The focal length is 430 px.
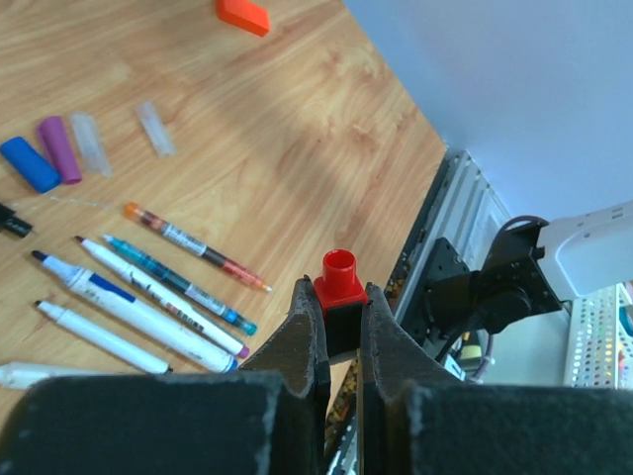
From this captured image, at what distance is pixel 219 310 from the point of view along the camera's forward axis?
30.6cm

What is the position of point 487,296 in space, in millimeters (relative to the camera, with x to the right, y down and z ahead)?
(163, 56, 396)

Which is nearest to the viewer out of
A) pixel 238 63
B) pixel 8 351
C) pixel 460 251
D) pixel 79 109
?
pixel 8 351

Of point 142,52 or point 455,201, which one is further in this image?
point 455,201

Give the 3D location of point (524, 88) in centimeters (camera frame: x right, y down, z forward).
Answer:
(29.5, -21.1, 58.3)

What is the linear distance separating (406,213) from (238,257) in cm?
24.5

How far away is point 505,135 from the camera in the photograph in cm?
63.5

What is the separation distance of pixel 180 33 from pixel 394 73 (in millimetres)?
370

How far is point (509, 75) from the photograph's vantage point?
0.581 metres

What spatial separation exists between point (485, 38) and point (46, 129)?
533 millimetres

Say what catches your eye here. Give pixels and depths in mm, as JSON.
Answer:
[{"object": "red cap", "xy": [339, 269], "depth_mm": 120}]

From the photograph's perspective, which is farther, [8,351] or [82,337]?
[82,337]

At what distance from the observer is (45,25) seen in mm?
301

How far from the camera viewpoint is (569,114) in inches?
22.70

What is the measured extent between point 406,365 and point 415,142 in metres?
0.537

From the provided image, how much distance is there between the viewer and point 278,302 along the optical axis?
1.152ft

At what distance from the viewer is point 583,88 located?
0.549 metres

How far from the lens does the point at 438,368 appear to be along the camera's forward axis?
7.6 centimetres
